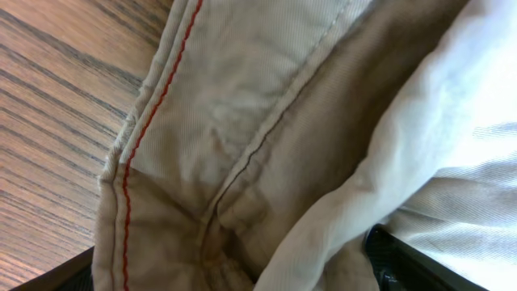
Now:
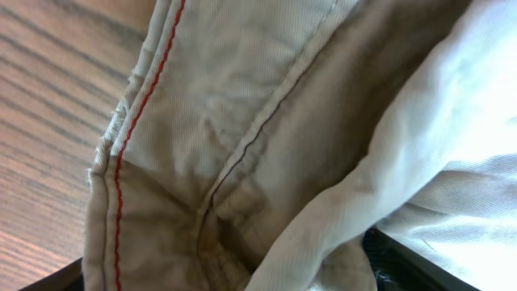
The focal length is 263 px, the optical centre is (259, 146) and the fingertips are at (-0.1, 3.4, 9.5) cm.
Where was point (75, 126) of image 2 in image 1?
[86, 161]
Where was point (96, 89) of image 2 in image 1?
[107, 129]
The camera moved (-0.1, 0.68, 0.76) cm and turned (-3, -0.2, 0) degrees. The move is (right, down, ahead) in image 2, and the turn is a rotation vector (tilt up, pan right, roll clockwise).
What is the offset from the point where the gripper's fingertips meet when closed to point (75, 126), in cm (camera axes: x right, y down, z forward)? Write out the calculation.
Same point in image 1: (86, 161)
Lens distortion: small
With the camera's turn undone = (86, 161) rotated by (3, 0.2, 0) degrees = (88, 147)
Parallax in y = 147 - 126 = 21 px
Pixels from centre = 147 - 146 = 1 px
Depth = (focal length × move down - pixels from centre × move ahead) / parallax = (263 × 0.68 - 1 × 0.76) / 21 = (178.84 - 0.76) / 21 = 178.08 / 21 = 8.5 cm
Right of the camera = (x - centre x) × depth / focal length = (75 - 259) × 8.5 / 263 = -5.9 cm
Down from the camera = (y - centre y) × depth / focal length = (126 - 146) × 8.5 / 263 = -0.6 cm
Offset = (right, down, depth) - fingertips = (-5.9, -0.6, 8.5) - (-0.1, 3.4, 9.5) = (-5.8, -4.0, -1.0) cm
Between the fingers? no
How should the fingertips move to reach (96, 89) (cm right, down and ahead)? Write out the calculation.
Same point in image 1: (107, 129)
Lens distortion: small
With the camera's turn undone = (107, 129) rotated by (3, 0.2, 0) degrees = (108, 115)
Parallax in y = 115 - 89 = 26 px
Pixels from centre = 115 - 146 = -31 px
Depth = (focal length × move down - pixels from centre × move ahead) / parallax = (263 × 0.68 - (-31) × 0.76) / 26 = (178.84 - (-23.56)) / 26 = 202.4 / 26 = 7.8 cm
Right of the camera = (x - centre x) × depth / focal length = (96 - 259) × 7.8 / 263 = -4.8 cm
Down from the camera = (y - centre y) × depth / focal length = (89 - 146) × 7.8 / 263 = -1.7 cm
Offset = (right, down, depth) - fingertips = (-4.8, -1.7, 7.8) - (-0.1, 3.4, 9.5) = (-4.7, -5.1, -1.7) cm
Between the fingers? no
